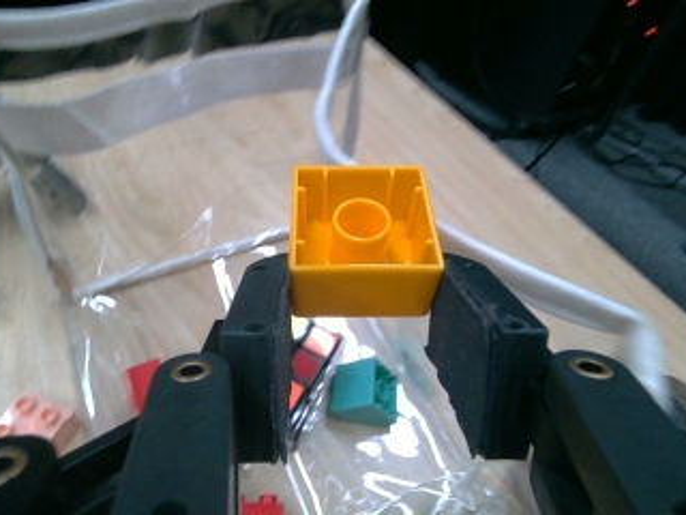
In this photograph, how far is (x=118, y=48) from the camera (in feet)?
0.561

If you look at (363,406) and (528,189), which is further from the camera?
(528,189)

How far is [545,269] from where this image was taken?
0.400 meters

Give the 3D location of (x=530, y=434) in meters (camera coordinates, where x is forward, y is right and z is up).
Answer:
(0.072, 0.028, -0.027)

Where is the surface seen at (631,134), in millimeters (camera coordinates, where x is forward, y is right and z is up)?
(1780, 1076, 461)

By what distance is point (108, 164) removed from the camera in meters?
0.397

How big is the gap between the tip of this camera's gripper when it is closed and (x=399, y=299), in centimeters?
2.0

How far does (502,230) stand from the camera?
0.421 m

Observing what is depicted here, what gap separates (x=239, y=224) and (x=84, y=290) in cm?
12.4

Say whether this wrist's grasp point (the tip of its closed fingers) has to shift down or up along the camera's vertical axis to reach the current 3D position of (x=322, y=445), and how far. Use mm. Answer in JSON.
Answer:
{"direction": "down", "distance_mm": 105}

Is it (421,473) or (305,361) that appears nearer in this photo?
(305,361)

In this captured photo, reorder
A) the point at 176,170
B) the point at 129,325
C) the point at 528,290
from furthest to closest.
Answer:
the point at 176,170 > the point at 129,325 > the point at 528,290

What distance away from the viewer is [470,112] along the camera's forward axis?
1.650 m

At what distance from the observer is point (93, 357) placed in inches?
11.31

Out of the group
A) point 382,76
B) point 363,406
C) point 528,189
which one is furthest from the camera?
point 382,76

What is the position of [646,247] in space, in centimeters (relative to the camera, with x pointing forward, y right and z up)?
(140.6, 89.3, 2.8)

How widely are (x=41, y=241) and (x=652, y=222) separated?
167.5 cm

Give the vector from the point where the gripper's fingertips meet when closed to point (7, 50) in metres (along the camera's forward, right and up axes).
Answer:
(0.032, -0.112, 0.073)

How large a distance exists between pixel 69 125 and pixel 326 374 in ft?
0.672

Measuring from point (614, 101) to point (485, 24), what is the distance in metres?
0.450

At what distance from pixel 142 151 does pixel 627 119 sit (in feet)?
6.463

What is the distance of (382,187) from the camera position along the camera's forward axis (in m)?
0.102

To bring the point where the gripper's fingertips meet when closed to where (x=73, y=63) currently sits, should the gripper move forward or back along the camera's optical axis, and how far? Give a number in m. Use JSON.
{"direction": "forward", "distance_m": 0.049}

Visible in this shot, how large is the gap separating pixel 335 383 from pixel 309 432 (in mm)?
33

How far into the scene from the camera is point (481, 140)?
1.648ft

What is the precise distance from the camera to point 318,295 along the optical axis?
0.093 metres

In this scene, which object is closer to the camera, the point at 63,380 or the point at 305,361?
the point at 305,361
